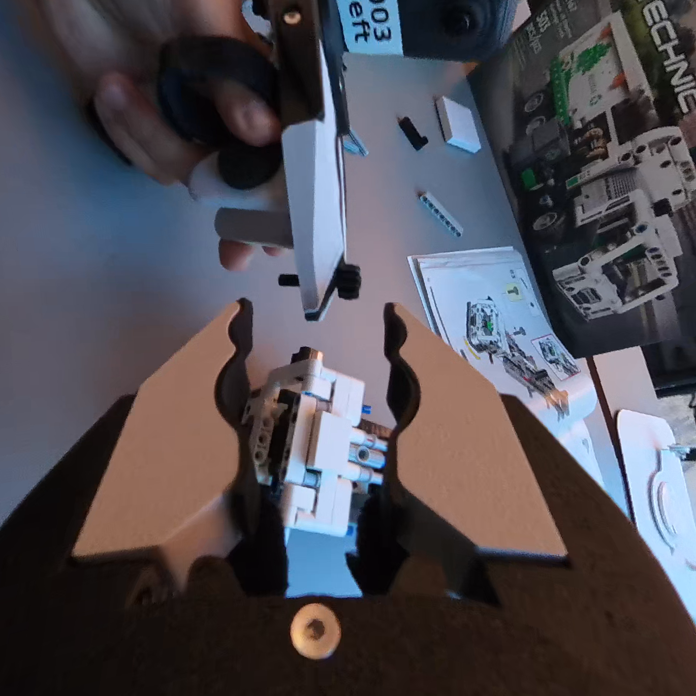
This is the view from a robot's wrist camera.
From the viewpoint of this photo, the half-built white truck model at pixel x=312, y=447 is 17.2 cm away.
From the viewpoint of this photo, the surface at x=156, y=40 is 17.2 cm away.
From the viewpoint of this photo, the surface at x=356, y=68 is 37.0 cm away.
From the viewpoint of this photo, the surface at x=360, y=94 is 36.3 cm away.
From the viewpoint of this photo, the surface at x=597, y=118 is 40.9 cm away.
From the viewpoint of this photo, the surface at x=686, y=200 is 37.2 cm away.
